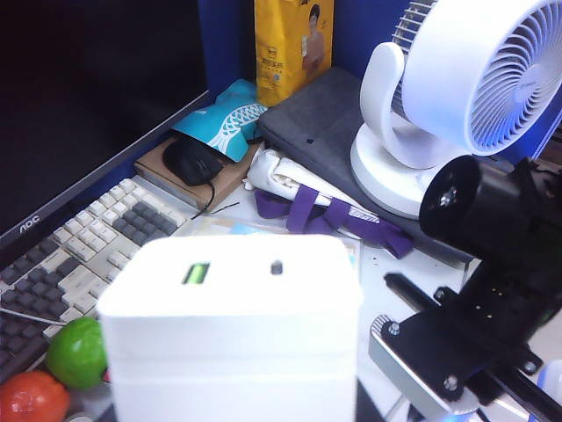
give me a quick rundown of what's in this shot A cluttered desk with a keyboard, a mouse, a white fan, a yellow bag, round red and green items, and a white boxy object up close in front.
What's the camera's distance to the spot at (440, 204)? About 28.5 centimeters
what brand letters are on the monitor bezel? AOC
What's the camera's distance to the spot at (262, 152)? About 70.7 centimeters
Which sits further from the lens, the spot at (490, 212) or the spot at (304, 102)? The spot at (304, 102)
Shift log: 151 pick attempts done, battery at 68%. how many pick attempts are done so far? 151 pick attempts are done.
